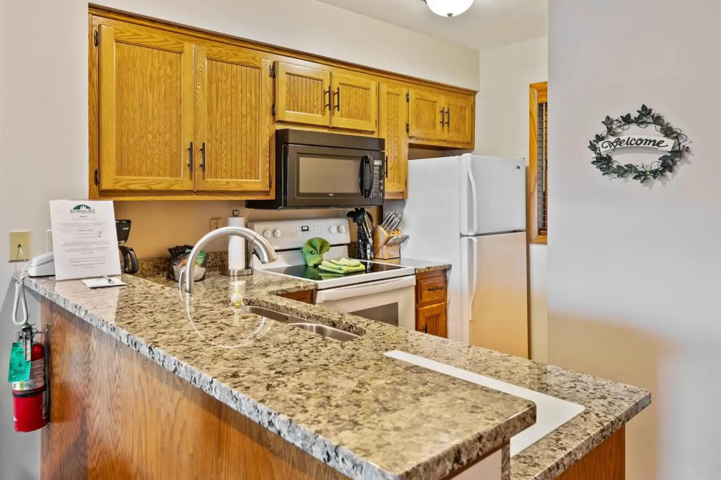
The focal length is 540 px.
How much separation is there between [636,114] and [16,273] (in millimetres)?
2435

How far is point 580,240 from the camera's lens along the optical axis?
2407mm

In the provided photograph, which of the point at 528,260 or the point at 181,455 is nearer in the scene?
the point at 181,455

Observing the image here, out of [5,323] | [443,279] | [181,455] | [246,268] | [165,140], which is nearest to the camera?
[181,455]

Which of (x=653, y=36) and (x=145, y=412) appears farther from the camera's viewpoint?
(x=653, y=36)

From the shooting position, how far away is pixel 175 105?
7.67 feet

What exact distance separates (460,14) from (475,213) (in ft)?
3.76

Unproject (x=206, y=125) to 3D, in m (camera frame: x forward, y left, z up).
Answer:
(2.46, 0.73, 0.54)

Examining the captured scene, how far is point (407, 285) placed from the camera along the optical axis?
3.10m

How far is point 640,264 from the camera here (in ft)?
7.37

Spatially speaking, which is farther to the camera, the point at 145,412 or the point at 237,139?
the point at 237,139

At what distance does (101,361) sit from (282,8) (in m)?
2.03

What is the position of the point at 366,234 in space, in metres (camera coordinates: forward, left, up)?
(3.51, -0.03, 0.04)

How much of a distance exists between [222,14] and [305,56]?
568 millimetres

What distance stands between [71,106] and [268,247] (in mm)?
1158

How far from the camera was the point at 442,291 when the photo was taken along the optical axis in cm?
338

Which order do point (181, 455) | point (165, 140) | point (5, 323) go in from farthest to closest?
point (165, 140) → point (5, 323) → point (181, 455)

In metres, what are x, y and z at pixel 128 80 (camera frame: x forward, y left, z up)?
(2.18, 0.99, 0.68)

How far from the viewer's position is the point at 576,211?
2.41 metres

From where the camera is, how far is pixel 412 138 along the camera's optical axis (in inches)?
142

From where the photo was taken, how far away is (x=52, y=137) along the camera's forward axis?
194cm

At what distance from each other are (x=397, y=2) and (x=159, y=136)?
1.53m

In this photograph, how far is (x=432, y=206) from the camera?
3478 millimetres
